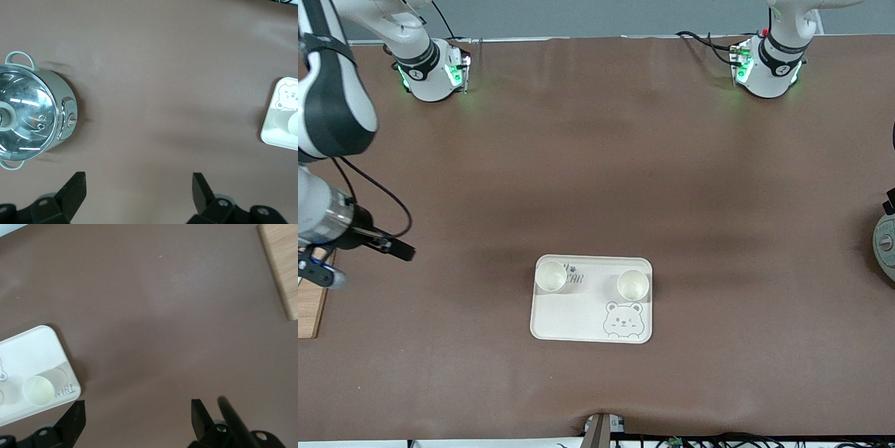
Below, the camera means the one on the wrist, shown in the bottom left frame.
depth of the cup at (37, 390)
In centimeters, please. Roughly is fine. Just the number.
44
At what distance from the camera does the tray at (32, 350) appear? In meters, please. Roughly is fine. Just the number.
0.49
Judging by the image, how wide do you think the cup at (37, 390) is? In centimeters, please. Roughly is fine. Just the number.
7
